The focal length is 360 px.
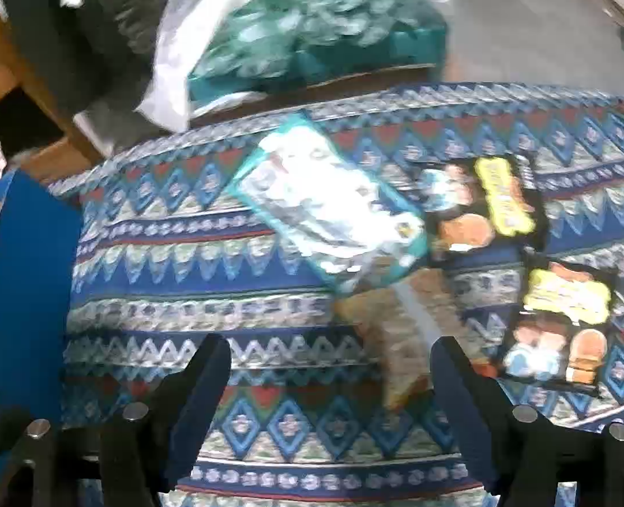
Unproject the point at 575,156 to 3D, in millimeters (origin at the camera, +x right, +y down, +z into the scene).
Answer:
(237, -88, 248)

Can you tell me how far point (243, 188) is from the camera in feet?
0.94

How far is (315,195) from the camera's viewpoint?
0.27 meters

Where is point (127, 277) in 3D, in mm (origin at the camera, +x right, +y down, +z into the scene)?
(-165, 21, 288)

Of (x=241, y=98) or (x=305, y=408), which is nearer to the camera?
(x=305, y=408)

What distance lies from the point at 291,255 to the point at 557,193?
234mm

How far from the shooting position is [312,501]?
0.20 m

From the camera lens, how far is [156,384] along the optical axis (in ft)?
0.83

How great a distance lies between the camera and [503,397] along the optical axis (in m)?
0.08

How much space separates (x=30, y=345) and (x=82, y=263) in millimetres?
110

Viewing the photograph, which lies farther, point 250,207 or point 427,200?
point 250,207

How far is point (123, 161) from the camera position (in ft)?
1.12

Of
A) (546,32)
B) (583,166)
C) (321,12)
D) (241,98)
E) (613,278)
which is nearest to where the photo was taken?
(613,278)

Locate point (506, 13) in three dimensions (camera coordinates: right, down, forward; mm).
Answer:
(664, -837, 890)

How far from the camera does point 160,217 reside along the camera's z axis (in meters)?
0.31

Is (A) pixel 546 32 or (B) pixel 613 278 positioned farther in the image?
(A) pixel 546 32

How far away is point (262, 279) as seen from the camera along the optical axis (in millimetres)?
281

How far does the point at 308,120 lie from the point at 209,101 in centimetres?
21.2

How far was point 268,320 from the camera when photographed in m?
0.27

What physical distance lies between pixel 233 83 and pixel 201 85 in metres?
0.04

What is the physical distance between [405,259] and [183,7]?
0.43m

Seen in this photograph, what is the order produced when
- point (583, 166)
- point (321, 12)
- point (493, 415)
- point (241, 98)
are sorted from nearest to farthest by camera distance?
point (493, 415), point (583, 166), point (321, 12), point (241, 98)

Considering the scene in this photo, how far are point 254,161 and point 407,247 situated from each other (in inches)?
5.71
